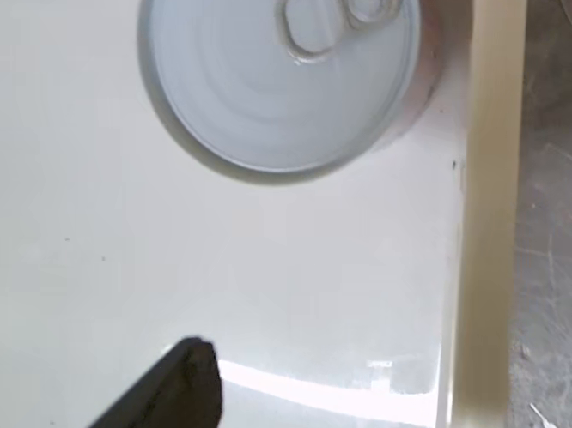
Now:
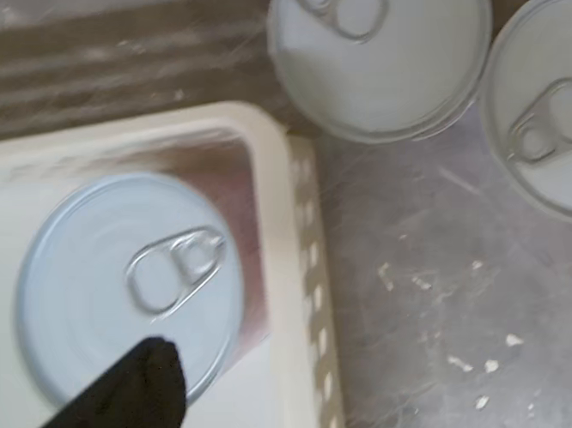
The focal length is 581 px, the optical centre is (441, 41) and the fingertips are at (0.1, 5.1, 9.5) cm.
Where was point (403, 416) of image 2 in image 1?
[571, 387]
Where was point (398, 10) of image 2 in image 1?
out of view
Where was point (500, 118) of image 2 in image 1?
out of view
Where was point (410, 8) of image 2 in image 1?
out of view
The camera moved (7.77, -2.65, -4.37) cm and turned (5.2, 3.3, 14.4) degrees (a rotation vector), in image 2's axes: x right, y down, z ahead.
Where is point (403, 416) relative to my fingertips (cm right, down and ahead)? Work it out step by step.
In image 1: (571, 387)
Lens distortion: small
Corrected for the turn = (571, 387) rotated by (-5.2, -3.3, -14.4) degrees = (635, 414)
Shift in x = 635 - 403 = 232 px
Pixels from centre = 635 - 441 = 194 px
Depth = (focal length × move right - pixels from centre × move ahead) / shift = (581 × 7.77 - 194 × (-4.37)) / 232 = (4514.37 - (-847.78)) / 232 = 5362.15 / 232 = 23.1 cm
Right of the camera ≈ -1.5 cm
Down from the camera ≈ 13.9 cm
From the fingertips = (right, down, depth) - fingertips = (-1.5, 13.9, 23.1) - (0.1, 5.1, 9.5) = (-1.6, 8.8, 13.6) cm
Between the fingers? no
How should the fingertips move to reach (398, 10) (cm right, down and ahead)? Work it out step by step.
In image 1: out of view, so can't triangulate
Depth ≈ 20.0 cm
Right of the camera = (x - centre x) × depth / focal length = (398 - 441) × 20.0 / 581 = -1.5 cm
Down from the camera = (y - centre y) × depth / focal length = (10 - 41) × 20.0 / 581 = -1.1 cm
From the fingertips = (right, down, depth) - fingertips = (-1.5, -1.1, 20.0) - (0.1, 5.1, 9.5) = (-1.6, -6.2, 10.5) cm
Between the fingers? no
